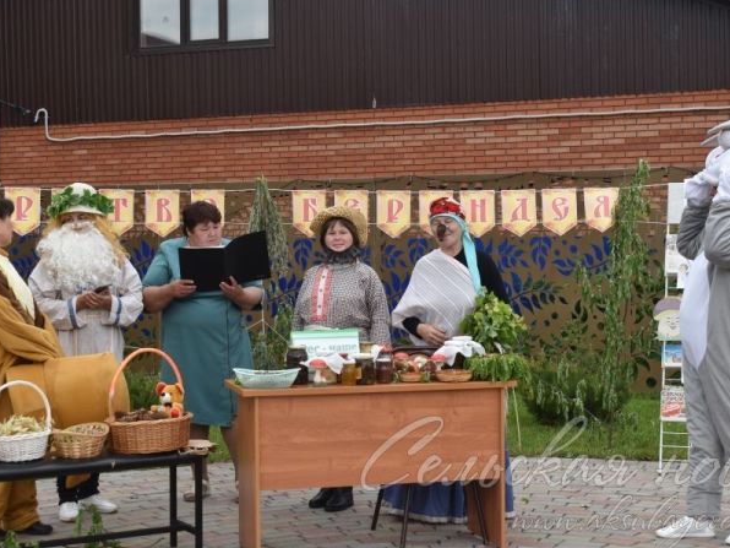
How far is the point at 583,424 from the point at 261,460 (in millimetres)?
4996

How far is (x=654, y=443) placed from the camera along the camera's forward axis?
9900 mm

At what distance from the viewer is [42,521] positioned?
7.16 metres

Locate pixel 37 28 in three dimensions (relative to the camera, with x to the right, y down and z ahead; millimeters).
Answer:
(-4605, -3443, 16656)

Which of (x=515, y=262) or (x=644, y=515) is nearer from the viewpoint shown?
(x=644, y=515)

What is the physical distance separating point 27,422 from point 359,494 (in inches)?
111

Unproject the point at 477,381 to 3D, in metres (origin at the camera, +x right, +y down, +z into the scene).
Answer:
(0.60, 0.58, 6.36)

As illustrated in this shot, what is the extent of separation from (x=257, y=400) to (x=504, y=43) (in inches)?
383

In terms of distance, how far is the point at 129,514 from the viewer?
7.44 metres

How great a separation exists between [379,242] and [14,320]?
26.1 ft

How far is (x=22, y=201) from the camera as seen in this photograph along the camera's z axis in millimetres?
12108

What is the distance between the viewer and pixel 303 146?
15.5m

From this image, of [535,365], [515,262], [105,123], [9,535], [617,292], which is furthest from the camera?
[105,123]

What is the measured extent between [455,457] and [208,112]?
1043cm

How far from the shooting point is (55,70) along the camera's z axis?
16.5m

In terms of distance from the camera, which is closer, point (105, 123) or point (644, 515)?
point (644, 515)

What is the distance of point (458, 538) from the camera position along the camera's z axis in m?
6.72

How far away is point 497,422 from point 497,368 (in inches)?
12.0

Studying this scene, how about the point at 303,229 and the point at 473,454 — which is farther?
the point at 303,229

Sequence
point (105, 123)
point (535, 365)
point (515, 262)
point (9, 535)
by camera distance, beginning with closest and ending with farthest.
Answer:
point (9, 535) < point (535, 365) < point (515, 262) < point (105, 123)

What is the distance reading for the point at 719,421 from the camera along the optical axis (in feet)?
21.0

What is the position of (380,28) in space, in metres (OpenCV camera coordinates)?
(0.20, -3.15, 15.25)

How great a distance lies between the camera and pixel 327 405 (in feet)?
20.2
